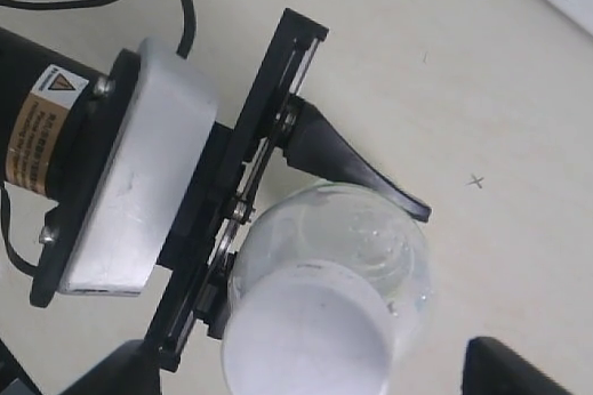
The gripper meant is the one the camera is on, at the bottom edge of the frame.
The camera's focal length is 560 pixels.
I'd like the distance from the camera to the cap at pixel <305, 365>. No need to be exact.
~13 centimetres
